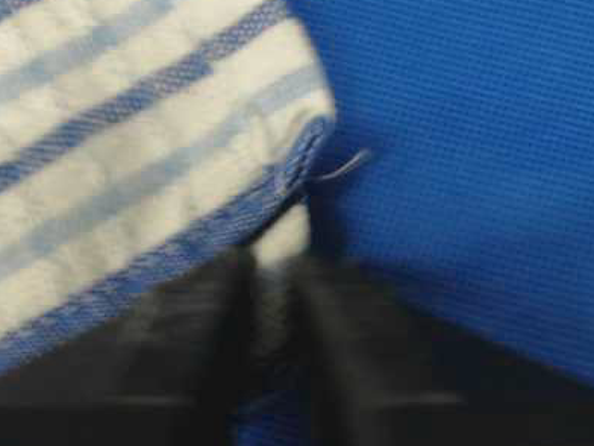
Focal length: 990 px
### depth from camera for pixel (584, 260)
Somewhere near 6.7 in.

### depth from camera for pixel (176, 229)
Somewhere near 6.9 in.

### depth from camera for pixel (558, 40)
Somewhere near 7.0 in.

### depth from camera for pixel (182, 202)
Somewhere near 6.9 in.

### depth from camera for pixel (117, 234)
Somewhere near 6.9 in.

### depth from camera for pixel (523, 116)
Somewhere near 6.9 in.

